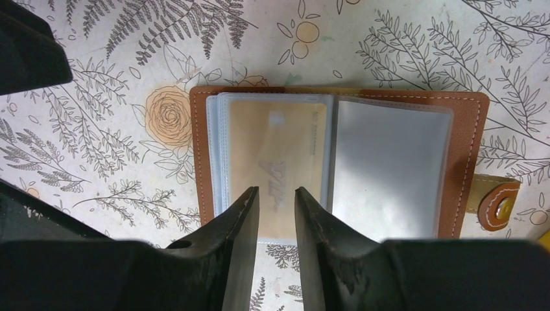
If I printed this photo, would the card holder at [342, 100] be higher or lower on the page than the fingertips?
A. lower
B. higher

B. higher

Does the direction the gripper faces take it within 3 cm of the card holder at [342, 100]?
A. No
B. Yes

A. No

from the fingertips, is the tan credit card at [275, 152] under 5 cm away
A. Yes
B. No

A. Yes

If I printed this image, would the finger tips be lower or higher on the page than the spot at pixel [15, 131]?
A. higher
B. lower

B. lower

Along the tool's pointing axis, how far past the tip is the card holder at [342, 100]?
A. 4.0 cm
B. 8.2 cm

A. 4.0 cm

